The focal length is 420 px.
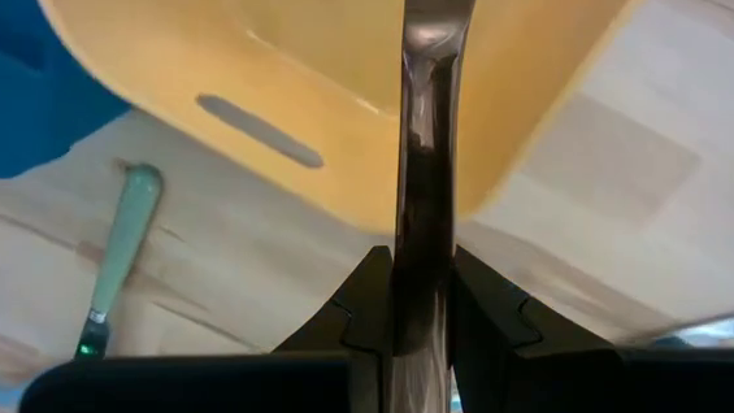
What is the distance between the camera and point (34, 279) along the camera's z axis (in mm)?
280

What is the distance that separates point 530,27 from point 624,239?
114 mm

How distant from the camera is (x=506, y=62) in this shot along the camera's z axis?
0.160 meters

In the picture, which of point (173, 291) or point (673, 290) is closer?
point (673, 290)

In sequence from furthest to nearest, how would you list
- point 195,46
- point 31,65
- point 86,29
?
point 31,65, point 195,46, point 86,29

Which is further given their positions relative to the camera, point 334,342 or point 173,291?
point 173,291

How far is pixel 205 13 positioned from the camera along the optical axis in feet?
0.565

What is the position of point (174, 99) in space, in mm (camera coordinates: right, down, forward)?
(-60, -33, 133)

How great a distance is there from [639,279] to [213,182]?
22.5 centimetres

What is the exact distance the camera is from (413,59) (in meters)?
0.075

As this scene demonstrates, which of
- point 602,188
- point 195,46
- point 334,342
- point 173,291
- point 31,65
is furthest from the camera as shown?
point 173,291

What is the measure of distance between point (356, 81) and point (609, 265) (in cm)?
15.4

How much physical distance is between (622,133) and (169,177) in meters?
0.225

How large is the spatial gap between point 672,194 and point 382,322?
18.4 centimetres

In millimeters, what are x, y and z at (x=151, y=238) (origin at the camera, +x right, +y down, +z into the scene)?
(-124, 18, 249)

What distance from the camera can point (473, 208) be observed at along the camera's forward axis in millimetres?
123

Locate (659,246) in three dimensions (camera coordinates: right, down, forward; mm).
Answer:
(142, 19, 199)

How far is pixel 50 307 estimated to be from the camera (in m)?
0.288

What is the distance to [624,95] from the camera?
0.174 metres

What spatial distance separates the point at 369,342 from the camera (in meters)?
0.063

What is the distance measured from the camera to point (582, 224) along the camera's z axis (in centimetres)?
20.1

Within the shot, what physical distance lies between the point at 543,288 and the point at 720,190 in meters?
0.091

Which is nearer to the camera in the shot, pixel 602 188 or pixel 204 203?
pixel 602 188
